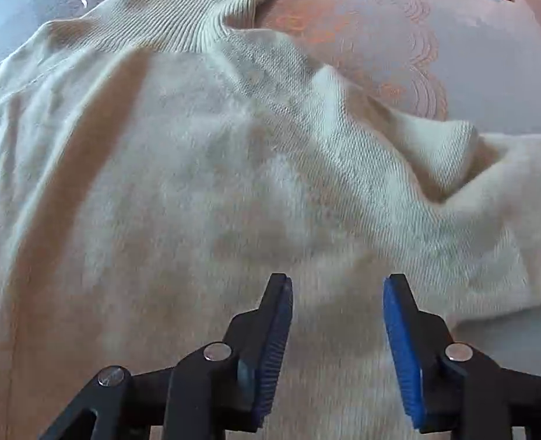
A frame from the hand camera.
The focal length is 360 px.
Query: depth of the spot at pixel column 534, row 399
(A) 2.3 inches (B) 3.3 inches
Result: A
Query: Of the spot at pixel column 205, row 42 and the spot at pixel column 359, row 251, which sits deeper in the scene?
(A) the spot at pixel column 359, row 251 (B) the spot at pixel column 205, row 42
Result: B
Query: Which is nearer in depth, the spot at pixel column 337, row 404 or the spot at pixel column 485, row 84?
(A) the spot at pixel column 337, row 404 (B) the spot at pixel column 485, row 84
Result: A
